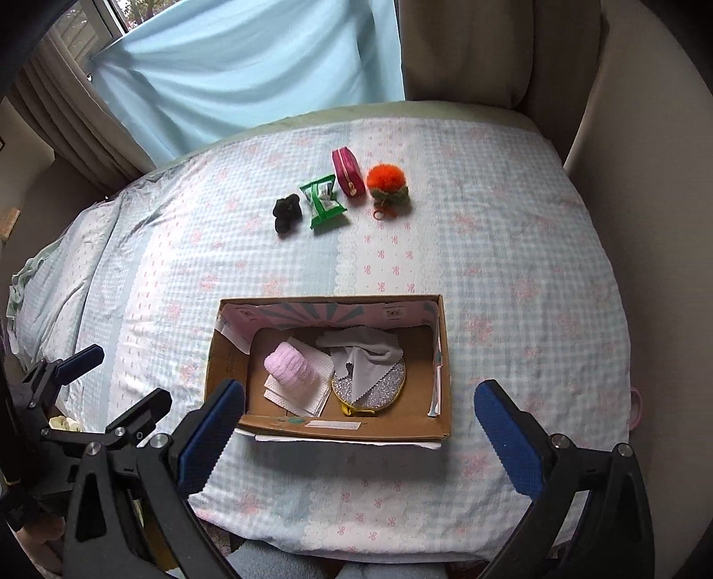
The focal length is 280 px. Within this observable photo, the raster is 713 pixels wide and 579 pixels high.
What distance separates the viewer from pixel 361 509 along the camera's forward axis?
12.39 inches

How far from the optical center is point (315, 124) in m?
0.645

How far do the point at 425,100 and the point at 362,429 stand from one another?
864 millimetres

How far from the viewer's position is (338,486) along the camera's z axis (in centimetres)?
33.5

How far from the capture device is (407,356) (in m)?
0.390

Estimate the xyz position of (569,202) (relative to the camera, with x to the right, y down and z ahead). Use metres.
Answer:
(0.456, -0.219, 0.425)

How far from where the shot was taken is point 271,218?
21.40 inches

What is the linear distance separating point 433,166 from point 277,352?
18.79 inches

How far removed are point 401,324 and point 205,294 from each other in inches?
15.83

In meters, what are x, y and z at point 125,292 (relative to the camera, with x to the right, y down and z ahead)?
(-0.670, -0.035, 0.579)

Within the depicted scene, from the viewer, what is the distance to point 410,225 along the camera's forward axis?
0.475 metres

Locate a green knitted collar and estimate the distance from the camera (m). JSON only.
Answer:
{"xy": [399, 196], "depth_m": 0.462}

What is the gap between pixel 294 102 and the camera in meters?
0.832

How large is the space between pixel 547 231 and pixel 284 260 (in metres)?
0.506

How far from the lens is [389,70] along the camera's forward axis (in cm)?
68.6

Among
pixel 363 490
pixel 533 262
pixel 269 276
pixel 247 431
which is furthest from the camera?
pixel 269 276

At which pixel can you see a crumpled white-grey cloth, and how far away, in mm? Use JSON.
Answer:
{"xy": [361, 350], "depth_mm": 375}

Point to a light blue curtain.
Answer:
(250, 62)

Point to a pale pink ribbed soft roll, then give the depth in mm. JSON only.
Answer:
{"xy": [292, 367], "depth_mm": 365}

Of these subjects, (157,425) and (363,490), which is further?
(157,425)

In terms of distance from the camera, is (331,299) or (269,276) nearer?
(331,299)
